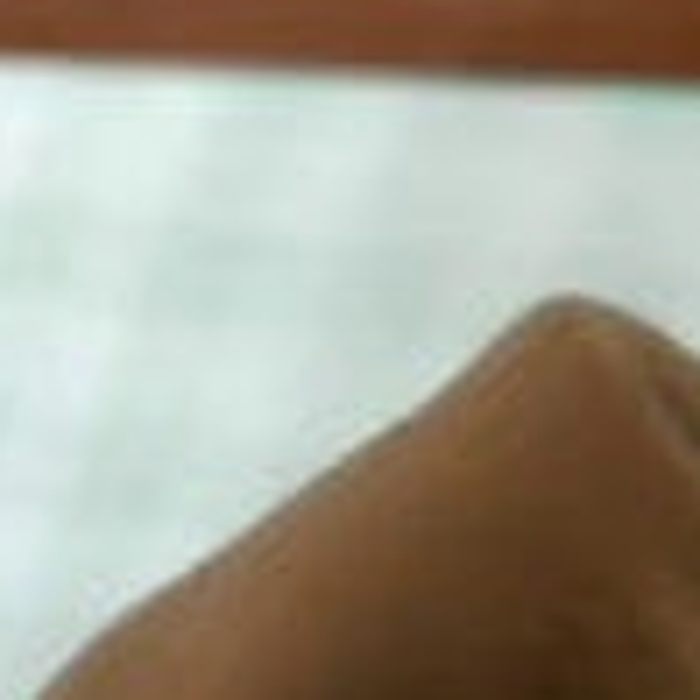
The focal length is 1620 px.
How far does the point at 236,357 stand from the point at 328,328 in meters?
0.036

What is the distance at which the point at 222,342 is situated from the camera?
0.613m

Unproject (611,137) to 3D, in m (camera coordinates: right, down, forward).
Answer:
(0.087, -0.071, 0.588)

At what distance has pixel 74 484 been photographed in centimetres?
61.4

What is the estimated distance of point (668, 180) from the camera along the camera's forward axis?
57.3cm

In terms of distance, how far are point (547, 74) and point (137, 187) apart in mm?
161

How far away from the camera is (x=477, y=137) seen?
606 mm

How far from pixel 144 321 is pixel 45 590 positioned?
111 mm

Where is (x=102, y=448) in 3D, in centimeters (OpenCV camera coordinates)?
(-9.4, 3.7, 61.5)

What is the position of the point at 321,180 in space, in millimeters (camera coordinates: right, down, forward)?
(-11, -63, 622)

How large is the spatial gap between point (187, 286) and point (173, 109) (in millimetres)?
79

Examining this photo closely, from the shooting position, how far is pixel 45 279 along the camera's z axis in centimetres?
65.3

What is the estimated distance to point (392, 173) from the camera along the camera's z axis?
24.11 inches

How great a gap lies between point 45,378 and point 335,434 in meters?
0.127

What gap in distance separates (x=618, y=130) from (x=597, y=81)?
0.078ft

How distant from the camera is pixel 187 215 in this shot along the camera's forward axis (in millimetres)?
639

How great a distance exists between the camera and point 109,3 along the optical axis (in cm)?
69.6

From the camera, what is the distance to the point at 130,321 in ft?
2.070
